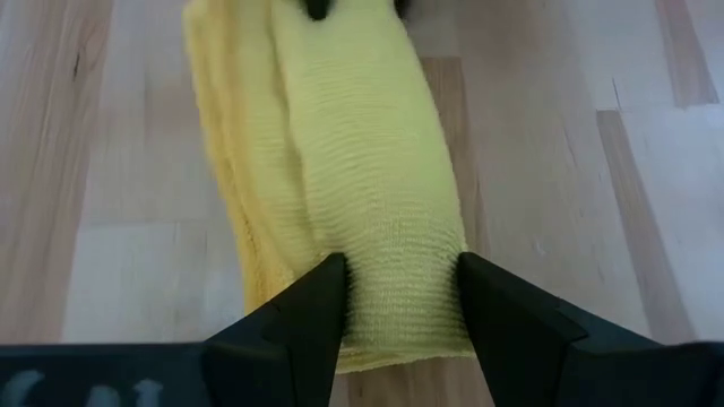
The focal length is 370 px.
which one is more distant point x=480, y=380 or point x=319, y=278
=> point x=480, y=380
Quick one: depth of point x=617, y=278? [centimeters] Roughly is fine. Number only.
=> 12
closer to camera: point x=182, y=124 or point x=260, y=299?
=> point x=260, y=299
Of point x=514, y=282 and point x=197, y=74, which one is farther from the camera?
=> point x=197, y=74
how far apart point x=617, y=278 and point x=197, y=74
[centimeters] Roughly is fine. Number only.
=> 16
Now find how far point x=319, y=278 is from point x=480, y=380. [centimeters] Roughly is fine. Number only.
=> 6
